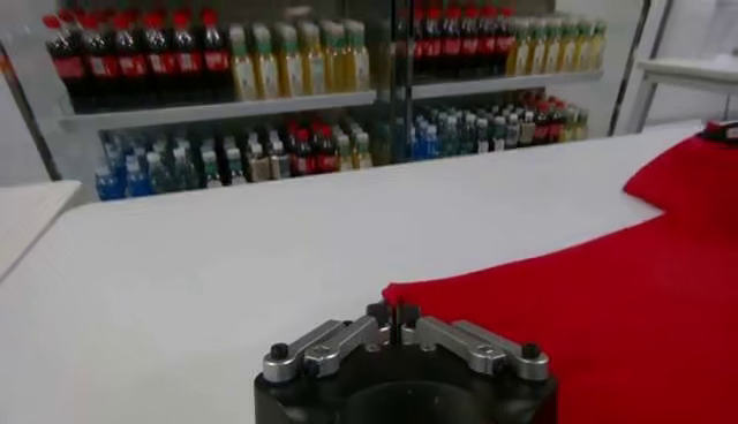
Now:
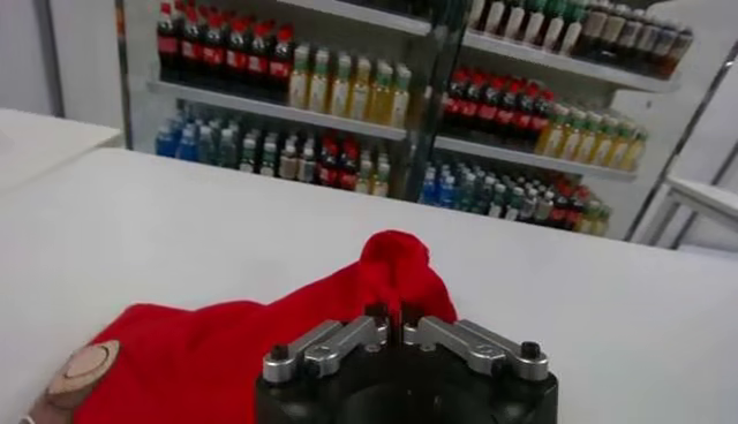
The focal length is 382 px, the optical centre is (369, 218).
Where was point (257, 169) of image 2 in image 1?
[227, 182]
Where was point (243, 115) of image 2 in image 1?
[187, 128]
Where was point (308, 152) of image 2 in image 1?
[277, 146]
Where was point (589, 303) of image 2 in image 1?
out of view
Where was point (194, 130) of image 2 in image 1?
[138, 162]
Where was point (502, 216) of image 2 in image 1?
[491, 149]
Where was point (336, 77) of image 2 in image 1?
[285, 53]
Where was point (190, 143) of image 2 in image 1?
[140, 177]
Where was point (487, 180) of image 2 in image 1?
[467, 118]
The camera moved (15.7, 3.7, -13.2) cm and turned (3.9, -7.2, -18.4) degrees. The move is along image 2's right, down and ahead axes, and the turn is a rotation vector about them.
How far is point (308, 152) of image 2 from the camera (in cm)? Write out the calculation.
Match in image 1: (277, 146)
Lens distortion: small
Corrected for the turn = (277, 146) rotated by (-3.9, 7.2, 18.4) degrees = (349, 156)
Disparity in x = 349 - 308 = 41 px
Pixels from centre = 349 - 369 = -20 px
Depth = (focal length · move right - pixels from centre · move ahead) / disparity = (382 · 15.7 - (-20) · (-13.2)) / 41 = (5997.4 - 264) / 41 = 5733.4 / 41 = 139.8 cm
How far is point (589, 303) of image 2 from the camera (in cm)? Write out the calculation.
Match in image 1: out of view, so can't triangulate
Estimated depth ≈ 48.6 cm
